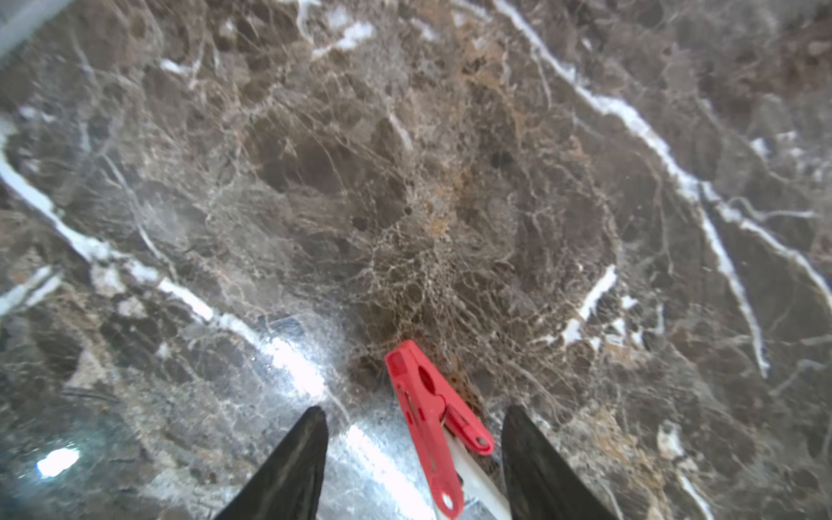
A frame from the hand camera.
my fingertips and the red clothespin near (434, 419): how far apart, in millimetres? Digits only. 14
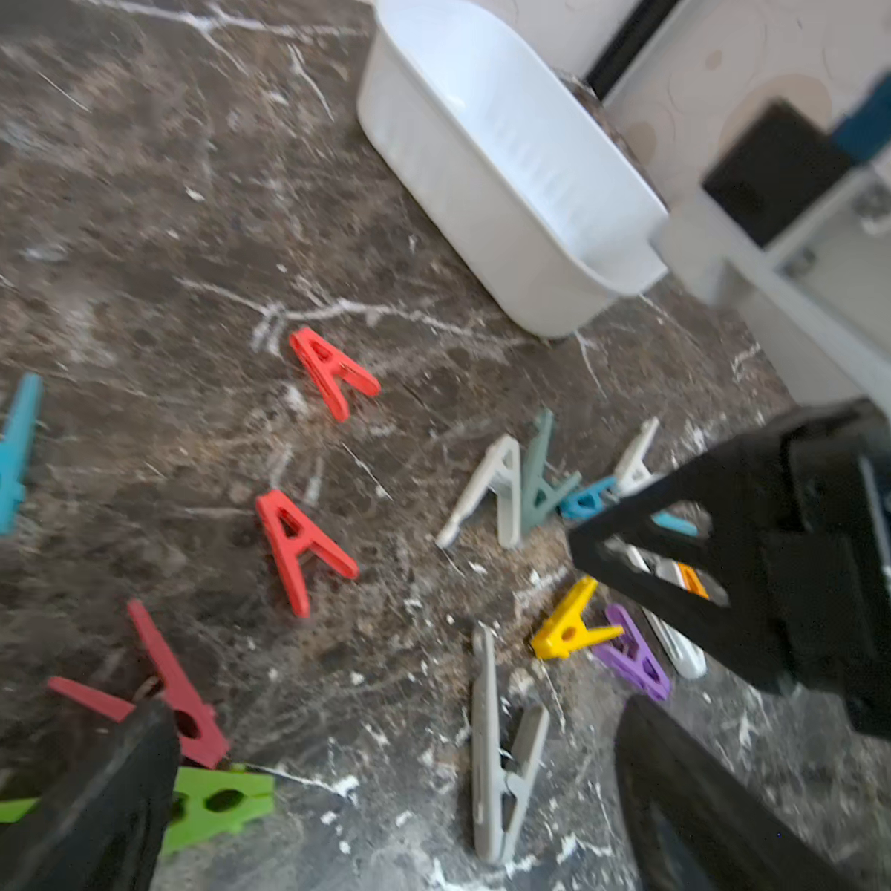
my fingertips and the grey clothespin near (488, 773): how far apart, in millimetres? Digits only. 128
